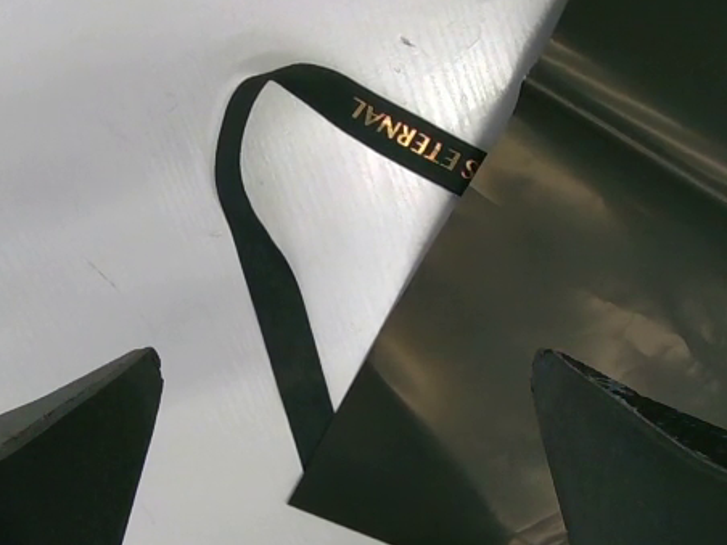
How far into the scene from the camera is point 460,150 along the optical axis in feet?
1.04

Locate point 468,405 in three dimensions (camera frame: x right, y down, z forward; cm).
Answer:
(5.8, 7.4, 34.9)

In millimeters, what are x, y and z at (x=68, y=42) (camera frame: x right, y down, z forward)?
(-132, -103, 281)

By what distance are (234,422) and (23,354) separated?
111 mm

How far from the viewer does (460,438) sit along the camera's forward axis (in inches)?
13.89

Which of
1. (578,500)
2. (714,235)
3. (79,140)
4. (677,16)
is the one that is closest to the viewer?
(578,500)

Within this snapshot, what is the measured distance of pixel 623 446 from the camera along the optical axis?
3.93 inches

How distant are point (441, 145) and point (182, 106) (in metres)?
0.12

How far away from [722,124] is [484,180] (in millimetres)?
131

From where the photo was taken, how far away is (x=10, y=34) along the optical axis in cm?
27.7

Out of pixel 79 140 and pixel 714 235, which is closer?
pixel 79 140

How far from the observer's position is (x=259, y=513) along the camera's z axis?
348mm

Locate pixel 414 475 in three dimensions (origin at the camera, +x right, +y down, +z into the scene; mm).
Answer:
(29, 115, 355)

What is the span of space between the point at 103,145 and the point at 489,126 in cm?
18.6

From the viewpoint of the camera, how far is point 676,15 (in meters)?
0.31

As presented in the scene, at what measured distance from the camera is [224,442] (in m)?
0.34

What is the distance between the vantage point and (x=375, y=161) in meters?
0.31

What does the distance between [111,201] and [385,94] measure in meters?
0.14

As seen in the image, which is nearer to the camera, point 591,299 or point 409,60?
point 409,60

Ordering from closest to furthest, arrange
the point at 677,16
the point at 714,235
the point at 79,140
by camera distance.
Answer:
the point at 79,140
the point at 677,16
the point at 714,235

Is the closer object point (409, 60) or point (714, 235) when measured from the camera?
point (409, 60)

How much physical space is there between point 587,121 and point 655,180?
51 millimetres

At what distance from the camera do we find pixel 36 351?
310mm
